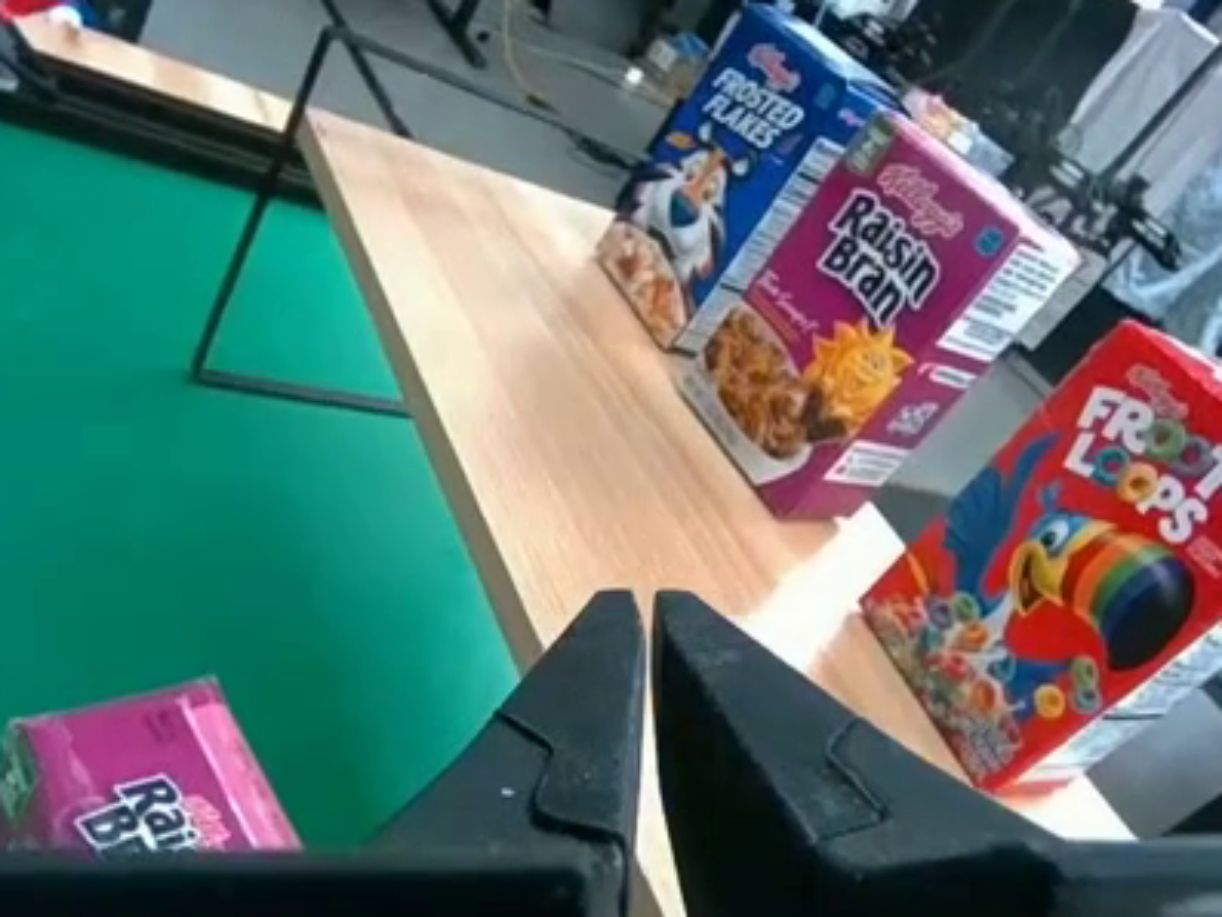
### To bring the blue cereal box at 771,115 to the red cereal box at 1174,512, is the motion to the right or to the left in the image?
right

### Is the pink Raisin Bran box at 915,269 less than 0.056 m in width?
no

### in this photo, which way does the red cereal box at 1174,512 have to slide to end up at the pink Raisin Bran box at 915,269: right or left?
left

